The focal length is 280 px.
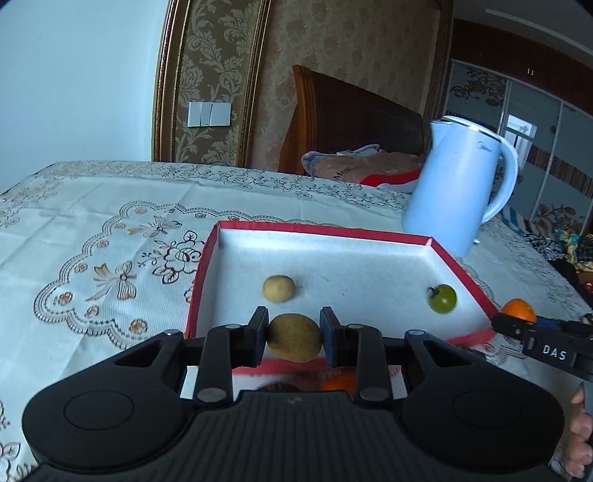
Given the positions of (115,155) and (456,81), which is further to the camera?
(456,81)

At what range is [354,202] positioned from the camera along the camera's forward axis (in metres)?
0.568

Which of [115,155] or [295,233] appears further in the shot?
[115,155]

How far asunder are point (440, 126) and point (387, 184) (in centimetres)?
84.0

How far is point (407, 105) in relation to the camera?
2.092m

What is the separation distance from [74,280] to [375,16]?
78.80 inches

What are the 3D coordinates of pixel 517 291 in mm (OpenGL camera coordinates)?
(391, -78, -364)

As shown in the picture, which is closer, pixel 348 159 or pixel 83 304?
pixel 83 304

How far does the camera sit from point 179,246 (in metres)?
0.328

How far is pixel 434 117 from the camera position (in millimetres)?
2638

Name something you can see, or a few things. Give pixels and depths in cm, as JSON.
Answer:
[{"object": "small tan round fruit", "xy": [278, 288], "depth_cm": 26.1}, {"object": "red-rimmed white cardboard tray", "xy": [202, 273], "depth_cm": 25.2}, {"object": "tan oval fruit", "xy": [295, 337], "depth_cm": 13.4}, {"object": "green tomato", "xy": [442, 299], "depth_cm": 27.9}]

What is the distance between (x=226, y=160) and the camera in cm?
104.5

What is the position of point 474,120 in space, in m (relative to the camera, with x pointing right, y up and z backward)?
(2.306, 1.613, -2.719)

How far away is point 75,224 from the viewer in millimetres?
322

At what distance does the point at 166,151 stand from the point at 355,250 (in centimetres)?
76.4

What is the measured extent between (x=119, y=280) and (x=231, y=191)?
29.4 centimetres

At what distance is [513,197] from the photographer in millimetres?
2617

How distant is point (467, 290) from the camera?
310 millimetres
